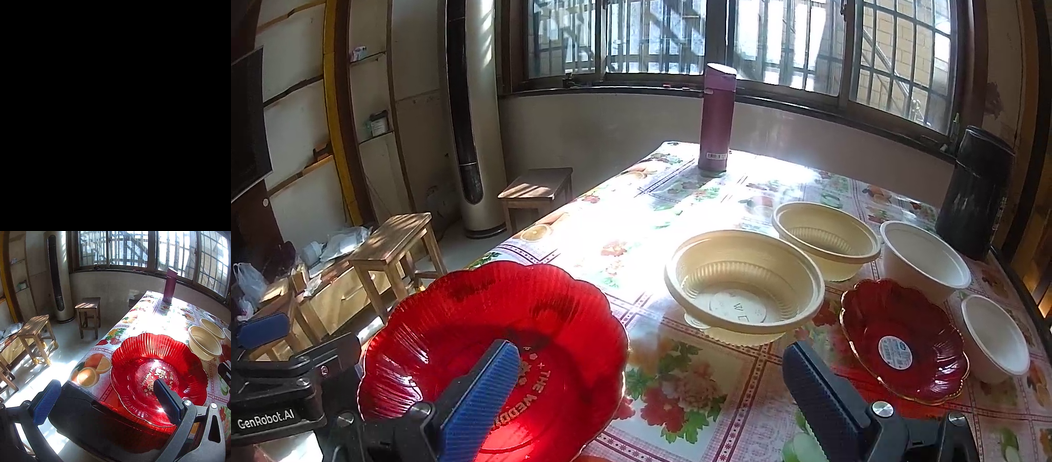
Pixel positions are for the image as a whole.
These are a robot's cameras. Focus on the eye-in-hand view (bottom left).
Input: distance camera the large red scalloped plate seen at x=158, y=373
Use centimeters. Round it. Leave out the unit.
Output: 22
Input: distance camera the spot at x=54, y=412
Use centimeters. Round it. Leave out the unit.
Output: 15
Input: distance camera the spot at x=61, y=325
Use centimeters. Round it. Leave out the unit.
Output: 169
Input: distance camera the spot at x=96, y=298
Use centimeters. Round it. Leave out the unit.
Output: 136
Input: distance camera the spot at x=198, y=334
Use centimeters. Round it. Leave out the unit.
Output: 32
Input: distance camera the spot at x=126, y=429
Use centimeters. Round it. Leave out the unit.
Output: 13
